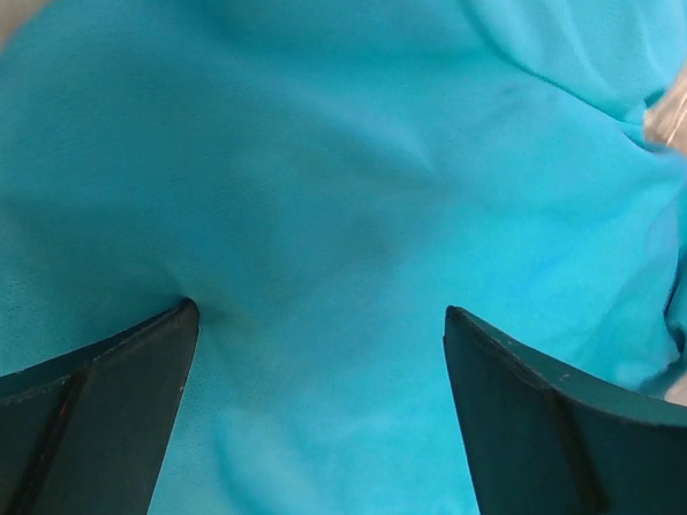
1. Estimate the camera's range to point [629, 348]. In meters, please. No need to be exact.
0.31
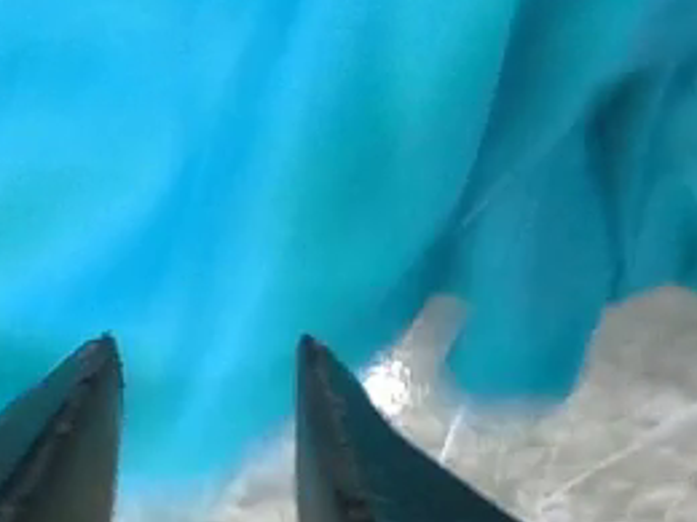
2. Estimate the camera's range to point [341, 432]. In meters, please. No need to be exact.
0.11
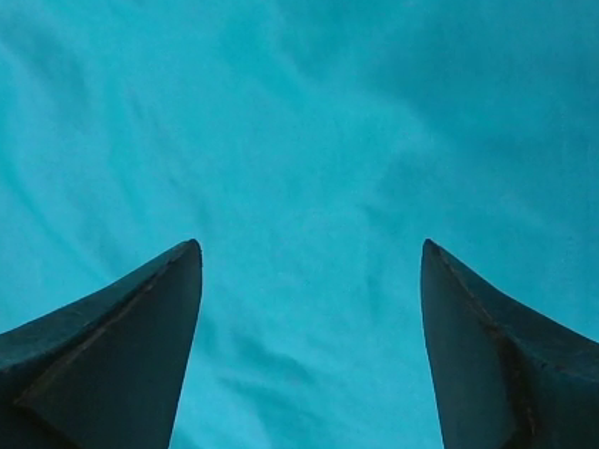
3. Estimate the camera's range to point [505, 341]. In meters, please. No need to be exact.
0.08
